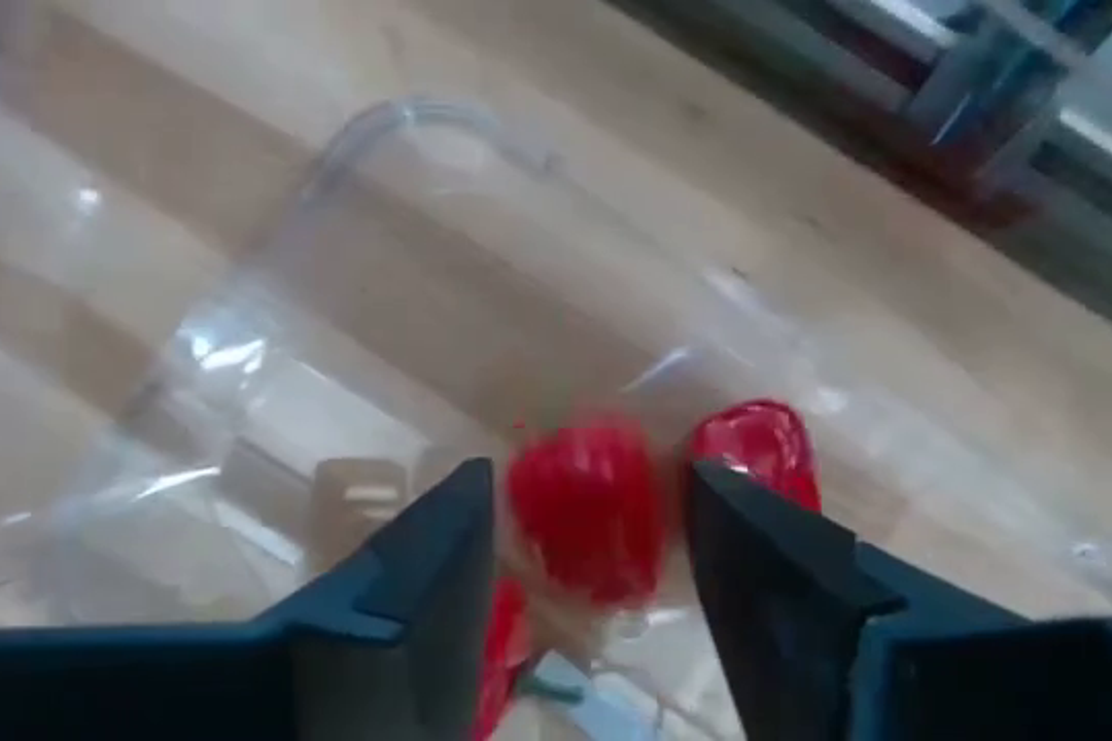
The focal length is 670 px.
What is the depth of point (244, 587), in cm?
14.9
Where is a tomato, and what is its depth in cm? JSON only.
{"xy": [587, 503], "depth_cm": 13.5}
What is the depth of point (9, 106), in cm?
15.4
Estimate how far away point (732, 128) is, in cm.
15.7
